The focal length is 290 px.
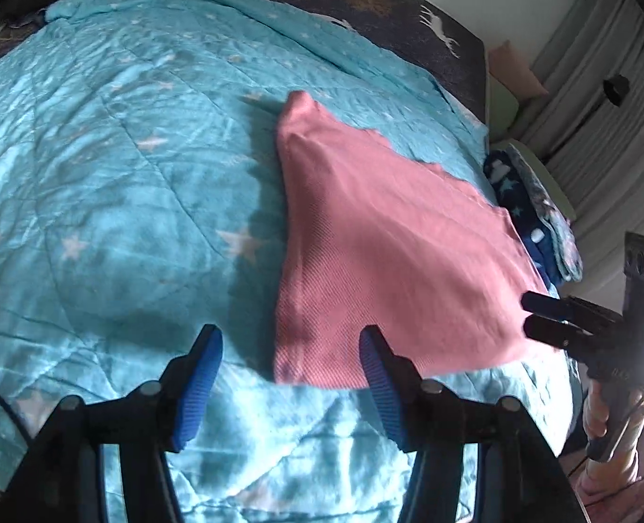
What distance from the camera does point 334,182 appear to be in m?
0.19

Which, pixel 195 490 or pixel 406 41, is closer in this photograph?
pixel 195 490

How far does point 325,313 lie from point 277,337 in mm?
27

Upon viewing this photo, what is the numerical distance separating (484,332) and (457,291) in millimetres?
41

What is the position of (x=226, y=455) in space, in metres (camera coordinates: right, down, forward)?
(-0.038, 0.082, 0.097)

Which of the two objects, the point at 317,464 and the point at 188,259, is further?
the point at 188,259

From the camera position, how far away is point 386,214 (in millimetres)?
209

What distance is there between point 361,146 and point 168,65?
28.7cm

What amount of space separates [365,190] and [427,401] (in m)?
0.17

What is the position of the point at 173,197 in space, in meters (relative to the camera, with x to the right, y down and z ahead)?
(-0.092, -0.041, 0.160)

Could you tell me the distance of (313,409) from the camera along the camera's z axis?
127 millimetres

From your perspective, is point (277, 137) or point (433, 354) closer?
point (433, 354)

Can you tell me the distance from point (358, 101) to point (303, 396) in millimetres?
422

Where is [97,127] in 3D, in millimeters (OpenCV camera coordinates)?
(-201, -125, 184)

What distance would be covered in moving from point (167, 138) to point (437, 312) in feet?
0.78

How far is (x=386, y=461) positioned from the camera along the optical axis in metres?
0.12

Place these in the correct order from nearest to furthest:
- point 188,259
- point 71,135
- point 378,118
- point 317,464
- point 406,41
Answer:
point 317,464 < point 188,259 < point 71,135 < point 378,118 < point 406,41

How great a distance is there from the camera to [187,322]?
12.5 centimetres

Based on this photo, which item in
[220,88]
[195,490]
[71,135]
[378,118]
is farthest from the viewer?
[378,118]

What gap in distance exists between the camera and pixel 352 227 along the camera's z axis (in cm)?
17.8

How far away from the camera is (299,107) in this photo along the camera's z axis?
24.1 centimetres

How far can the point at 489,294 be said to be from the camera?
0.22m

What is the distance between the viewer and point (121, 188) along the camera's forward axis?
0.500ft
